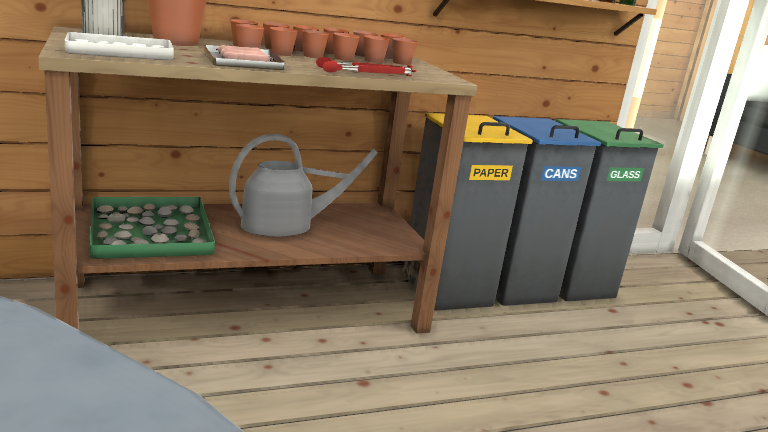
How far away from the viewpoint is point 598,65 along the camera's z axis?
2.63 meters

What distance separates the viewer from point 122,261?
1793mm

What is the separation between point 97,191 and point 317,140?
2.382 ft

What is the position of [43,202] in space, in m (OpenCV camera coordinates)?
(-1.053, -0.042, 2.111)

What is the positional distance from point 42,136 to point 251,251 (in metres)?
0.73

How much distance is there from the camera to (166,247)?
1.84 m

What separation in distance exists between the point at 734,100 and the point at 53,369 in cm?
300.9

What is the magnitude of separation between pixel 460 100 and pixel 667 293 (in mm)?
1373

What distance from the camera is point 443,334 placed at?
2.19 meters

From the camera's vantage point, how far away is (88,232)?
193.1cm

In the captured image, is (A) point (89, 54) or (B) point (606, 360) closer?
(A) point (89, 54)

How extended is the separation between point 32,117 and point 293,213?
32.05 inches

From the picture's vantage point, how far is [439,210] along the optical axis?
202.6cm

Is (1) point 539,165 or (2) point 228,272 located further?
(2) point 228,272

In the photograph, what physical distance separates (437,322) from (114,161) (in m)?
1.15

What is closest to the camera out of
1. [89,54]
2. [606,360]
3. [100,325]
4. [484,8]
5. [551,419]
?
[89,54]

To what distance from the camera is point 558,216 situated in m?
2.36

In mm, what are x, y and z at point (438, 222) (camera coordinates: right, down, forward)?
(163, 19, 2040)

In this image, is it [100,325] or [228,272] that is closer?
[100,325]

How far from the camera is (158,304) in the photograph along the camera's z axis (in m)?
2.14

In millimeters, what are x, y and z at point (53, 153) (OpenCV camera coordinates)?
(-772, -146, 1594)

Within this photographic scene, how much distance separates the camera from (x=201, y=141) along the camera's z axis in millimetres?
2209

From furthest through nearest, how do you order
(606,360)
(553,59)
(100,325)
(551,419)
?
1. (553,59)
2. (606,360)
3. (100,325)
4. (551,419)
